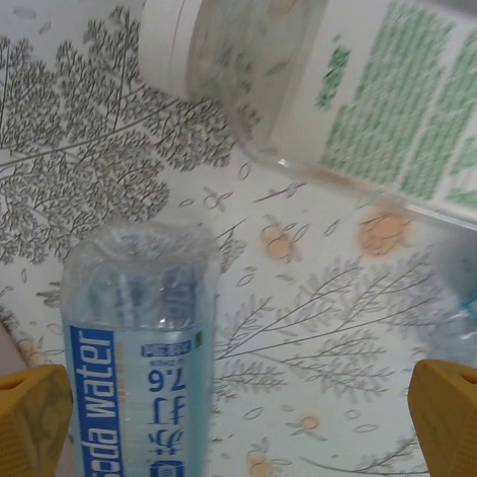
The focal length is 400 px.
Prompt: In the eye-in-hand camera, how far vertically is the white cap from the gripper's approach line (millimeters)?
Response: Offset is 79 millimetres up.

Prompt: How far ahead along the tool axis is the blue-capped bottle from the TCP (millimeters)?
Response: About 49 millimetres along the axis.

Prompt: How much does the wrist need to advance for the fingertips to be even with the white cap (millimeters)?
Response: The white cap is 62 millimetres ahead.

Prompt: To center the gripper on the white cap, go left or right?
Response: It's left for the white cap.

